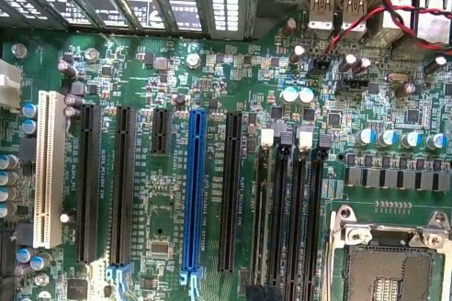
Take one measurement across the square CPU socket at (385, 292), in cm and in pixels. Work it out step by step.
True size: about 4.8 cm
Endpoints: (345, 288), (426, 296)
Apparent size = sqrt((426 - 345)^2 + (296 - 288)^2) = 81 px
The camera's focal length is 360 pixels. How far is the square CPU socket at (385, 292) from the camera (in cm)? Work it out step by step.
Depth = focal length * true size / apparent size = 360 * 4.8 / 81 = 21.3 cm
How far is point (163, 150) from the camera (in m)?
0.200
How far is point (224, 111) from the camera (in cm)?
20.6
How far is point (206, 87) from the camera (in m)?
0.205
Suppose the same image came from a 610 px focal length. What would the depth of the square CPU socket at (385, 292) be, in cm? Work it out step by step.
Depth = focal length * true size / apparent size = 610 * 4.8 / 81 = 36.1 cm
